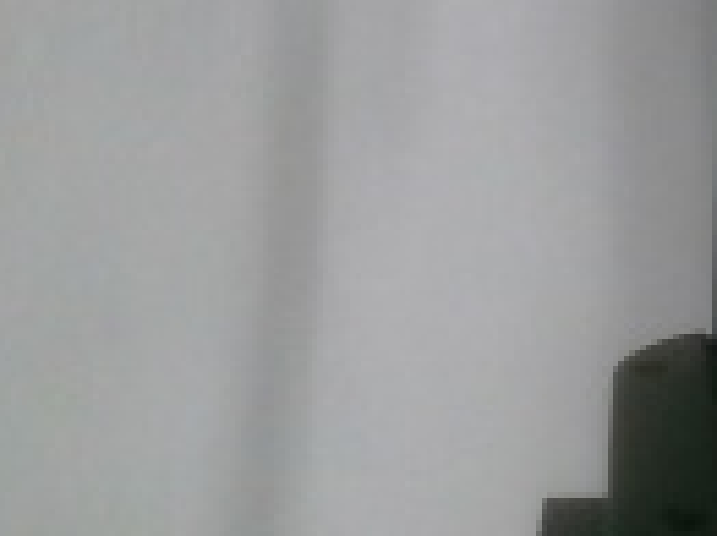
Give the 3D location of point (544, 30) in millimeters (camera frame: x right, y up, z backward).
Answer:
(30, 39, -194)

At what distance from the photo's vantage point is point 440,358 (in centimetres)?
18.6

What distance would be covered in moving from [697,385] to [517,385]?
88 millimetres

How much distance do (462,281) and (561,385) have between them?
2.2 centimetres

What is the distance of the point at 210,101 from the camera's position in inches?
7.70

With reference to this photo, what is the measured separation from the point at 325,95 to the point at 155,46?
26mm

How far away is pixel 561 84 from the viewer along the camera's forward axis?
0.631 ft

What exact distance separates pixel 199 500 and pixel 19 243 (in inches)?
1.84

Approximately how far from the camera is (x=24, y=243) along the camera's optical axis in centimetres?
19.4

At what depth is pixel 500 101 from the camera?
0.632 ft

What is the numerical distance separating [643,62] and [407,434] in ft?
0.23

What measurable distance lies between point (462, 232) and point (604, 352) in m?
0.03

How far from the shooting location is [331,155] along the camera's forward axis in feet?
0.63

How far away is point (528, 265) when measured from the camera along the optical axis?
0.19m

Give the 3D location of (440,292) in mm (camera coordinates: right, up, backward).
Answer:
(13, -4, -188)

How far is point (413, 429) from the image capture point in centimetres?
18.4

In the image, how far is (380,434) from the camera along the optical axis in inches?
7.25

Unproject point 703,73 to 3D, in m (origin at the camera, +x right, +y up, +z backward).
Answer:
(0.056, 0.032, -0.191)
